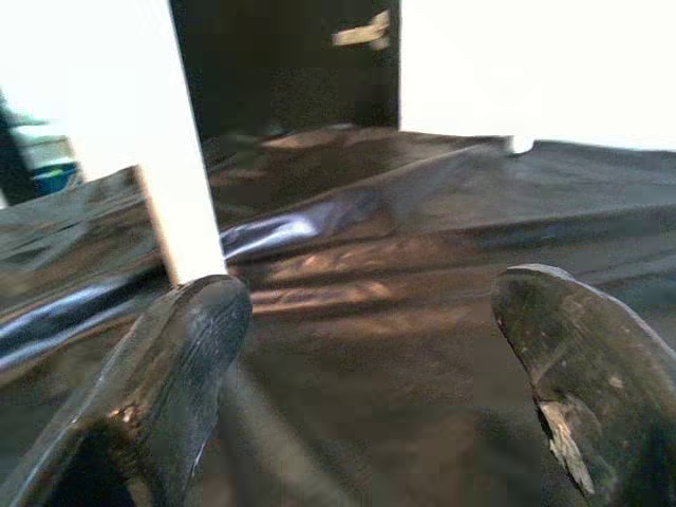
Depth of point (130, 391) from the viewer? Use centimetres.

Roughly 6.1 cm from the viewpoint.

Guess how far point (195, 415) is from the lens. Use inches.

Estimated at 2.9 in.

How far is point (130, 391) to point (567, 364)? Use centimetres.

Close to 7.1 cm.

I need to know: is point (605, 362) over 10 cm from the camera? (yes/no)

No

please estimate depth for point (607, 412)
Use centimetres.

6.6 cm or so.

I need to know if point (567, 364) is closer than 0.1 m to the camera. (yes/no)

Yes

